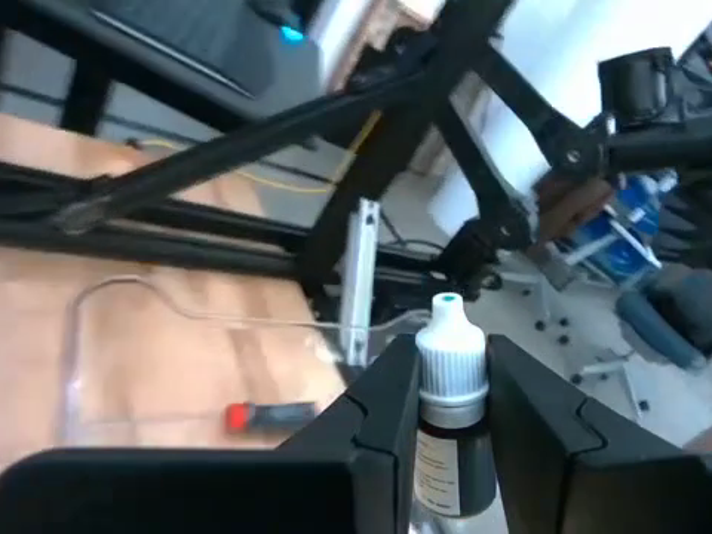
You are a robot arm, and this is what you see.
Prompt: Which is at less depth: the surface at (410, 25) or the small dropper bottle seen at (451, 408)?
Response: The small dropper bottle seen at (451, 408)

